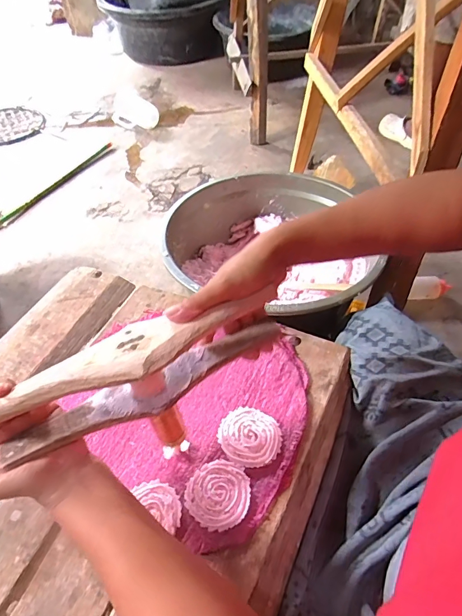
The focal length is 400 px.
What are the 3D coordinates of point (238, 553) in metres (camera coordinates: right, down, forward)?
(0.008, 0.263, 0.418)

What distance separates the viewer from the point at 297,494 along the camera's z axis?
462 millimetres

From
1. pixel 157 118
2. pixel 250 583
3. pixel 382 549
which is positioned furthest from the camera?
pixel 157 118

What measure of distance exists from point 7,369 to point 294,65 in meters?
1.751

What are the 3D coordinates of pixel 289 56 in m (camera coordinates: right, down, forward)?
(0.246, -1.059, 1.695)

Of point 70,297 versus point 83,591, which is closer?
point 83,591

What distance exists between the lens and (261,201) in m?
0.919

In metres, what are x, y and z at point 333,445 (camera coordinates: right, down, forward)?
(0.139, 0.187, 0.533)

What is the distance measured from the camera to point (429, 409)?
0.513 meters

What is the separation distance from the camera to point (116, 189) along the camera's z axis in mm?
1477

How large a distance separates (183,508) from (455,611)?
0.282 metres

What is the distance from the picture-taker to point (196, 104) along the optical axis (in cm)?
192.0

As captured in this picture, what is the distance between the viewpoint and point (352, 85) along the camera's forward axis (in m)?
0.828

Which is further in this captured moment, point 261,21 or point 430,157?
point 261,21

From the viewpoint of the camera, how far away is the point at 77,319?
0.645 metres

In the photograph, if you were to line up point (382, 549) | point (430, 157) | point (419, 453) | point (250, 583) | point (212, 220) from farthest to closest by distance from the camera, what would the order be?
point (212, 220) > point (430, 157) > point (419, 453) > point (382, 549) > point (250, 583)

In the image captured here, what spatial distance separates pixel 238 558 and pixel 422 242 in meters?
0.383

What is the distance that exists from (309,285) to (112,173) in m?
1.139

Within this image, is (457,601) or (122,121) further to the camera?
(122,121)

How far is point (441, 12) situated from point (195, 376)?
80.7 cm

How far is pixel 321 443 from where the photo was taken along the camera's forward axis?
518mm

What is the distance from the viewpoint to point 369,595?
17.49 inches

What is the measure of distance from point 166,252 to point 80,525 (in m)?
0.465
